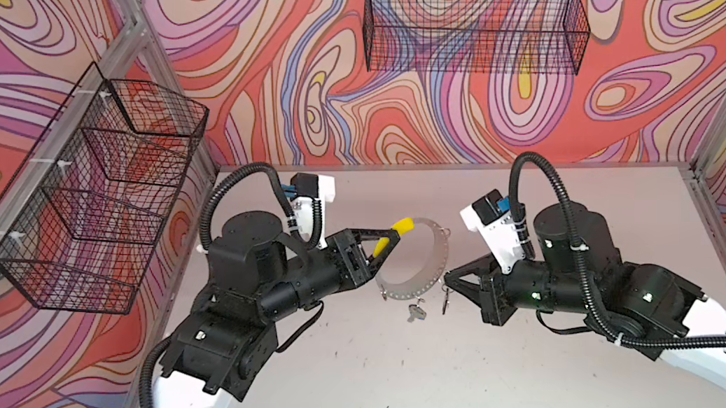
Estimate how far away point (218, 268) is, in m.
0.486
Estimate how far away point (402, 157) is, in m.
1.273
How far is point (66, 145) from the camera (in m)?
0.734
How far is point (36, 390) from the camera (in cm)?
72.2
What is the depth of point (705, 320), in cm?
47.9
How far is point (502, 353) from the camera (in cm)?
93.5
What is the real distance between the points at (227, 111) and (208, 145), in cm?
12.0
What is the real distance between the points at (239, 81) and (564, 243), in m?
0.868
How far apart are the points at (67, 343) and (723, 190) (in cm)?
134.0
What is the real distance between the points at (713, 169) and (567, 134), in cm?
37.2
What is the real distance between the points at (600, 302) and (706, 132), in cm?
90.2
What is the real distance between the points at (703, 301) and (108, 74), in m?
0.926
